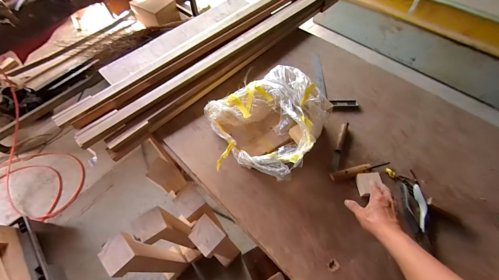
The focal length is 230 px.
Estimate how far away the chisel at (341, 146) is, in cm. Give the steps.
Opposite edges: (345, 122), (333, 171)
Actual size across the view ≈ 16.1 cm
Apparent size = √((345 − 333)² + (171 − 122)²) = 50 px
Depth = focal length × actual size / apparent size = 230 × 16.1 / 50 = 74.1 cm
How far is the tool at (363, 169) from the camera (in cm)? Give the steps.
Opposite edges: (331, 177), (390, 162)
Actual size across the view ≈ 18.2 cm
Apparent size = √((390 − 331)² + (177 − 162)²) = 61 px
Depth = focal length × actual size / apparent size = 230 × 18.2 / 61 = 68.6 cm
